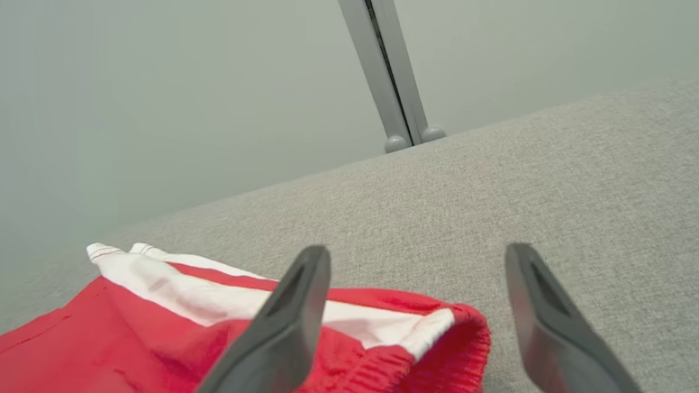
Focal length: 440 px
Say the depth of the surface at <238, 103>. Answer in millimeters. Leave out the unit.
770
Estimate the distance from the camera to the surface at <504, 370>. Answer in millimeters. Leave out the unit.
174
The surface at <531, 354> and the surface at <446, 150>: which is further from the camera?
surface at <446, 150>
